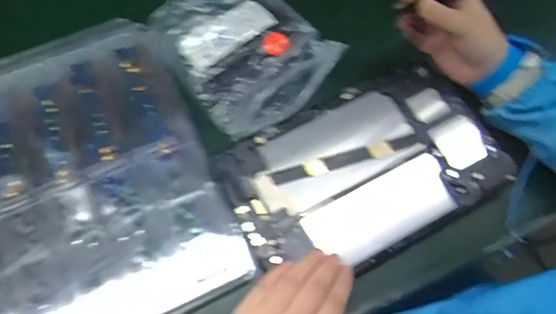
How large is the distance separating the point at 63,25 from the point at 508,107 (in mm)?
1265

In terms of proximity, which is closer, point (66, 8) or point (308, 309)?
point (308, 309)

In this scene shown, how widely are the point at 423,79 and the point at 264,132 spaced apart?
0.532 ft

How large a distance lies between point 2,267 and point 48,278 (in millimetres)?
37

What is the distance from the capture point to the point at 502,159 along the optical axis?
1.267ft

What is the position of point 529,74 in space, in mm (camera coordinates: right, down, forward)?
(218, -72, 383)

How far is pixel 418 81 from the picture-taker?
425 mm

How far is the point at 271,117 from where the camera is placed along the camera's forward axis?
0.435m

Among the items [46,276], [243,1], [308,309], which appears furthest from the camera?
[243,1]

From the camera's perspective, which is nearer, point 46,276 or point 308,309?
point 308,309

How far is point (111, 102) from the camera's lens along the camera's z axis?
16.31 inches

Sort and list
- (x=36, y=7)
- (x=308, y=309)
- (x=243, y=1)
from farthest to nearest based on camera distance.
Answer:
(x=36, y=7)
(x=243, y=1)
(x=308, y=309)

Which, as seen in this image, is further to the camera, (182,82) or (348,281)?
(182,82)

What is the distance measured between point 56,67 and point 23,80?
31 mm

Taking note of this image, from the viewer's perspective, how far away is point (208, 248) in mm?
706

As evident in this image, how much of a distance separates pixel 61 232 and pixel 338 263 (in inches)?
9.15

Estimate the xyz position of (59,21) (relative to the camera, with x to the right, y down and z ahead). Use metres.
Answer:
(-0.633, -0.394, 1.281)

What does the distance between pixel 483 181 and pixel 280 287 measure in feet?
0.670

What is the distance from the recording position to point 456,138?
0.536 m

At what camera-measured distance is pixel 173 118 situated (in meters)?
0.417

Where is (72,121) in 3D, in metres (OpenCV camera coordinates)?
(-0.190, -0.033, 0.408)

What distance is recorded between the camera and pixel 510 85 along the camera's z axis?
1.279 feet

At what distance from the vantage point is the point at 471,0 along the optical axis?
15.26 inches
